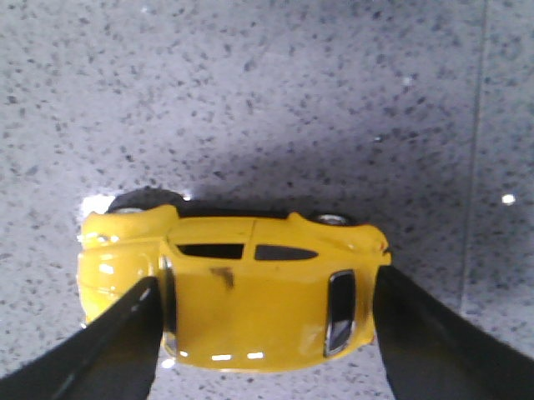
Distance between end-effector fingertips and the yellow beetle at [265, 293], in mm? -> 9 mm
